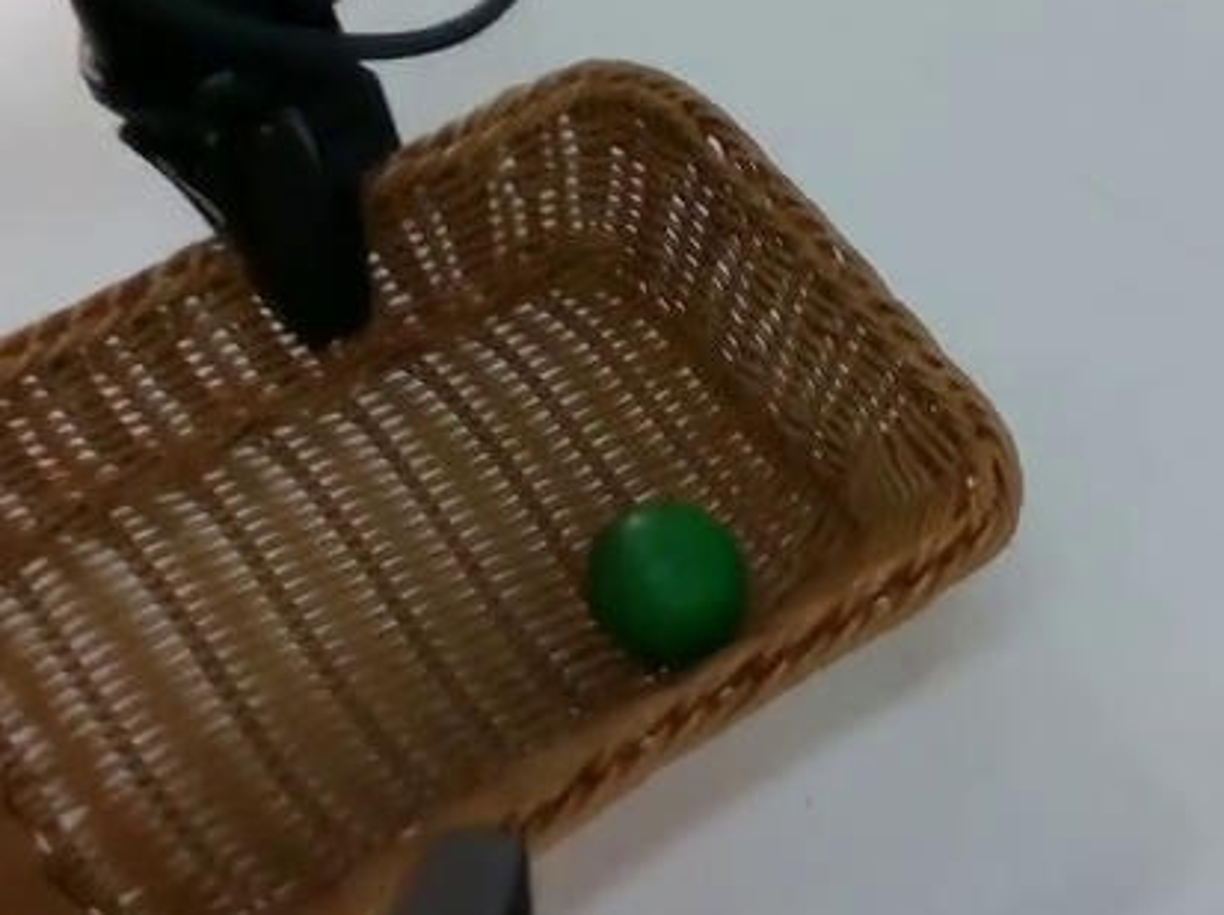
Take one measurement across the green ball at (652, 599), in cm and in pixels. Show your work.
True size ≈ 4.8 cm
Endpoints: (613, 639), (724, 528)
Size in pixels = √((724 - 613)² + (639 - 528)²) = 157 px
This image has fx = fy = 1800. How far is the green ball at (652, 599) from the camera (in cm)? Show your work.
Depth = focal length · true size / size in pixels = 1800 · 4.8 / 157 = 55.0 cm
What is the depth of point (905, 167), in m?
0.753
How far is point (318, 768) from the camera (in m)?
0.528
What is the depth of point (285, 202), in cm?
48.8
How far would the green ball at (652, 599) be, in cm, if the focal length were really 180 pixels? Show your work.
Depth = focal length · true size / size in pixels = 180 · 4.8 / 157 = 5.5 cm
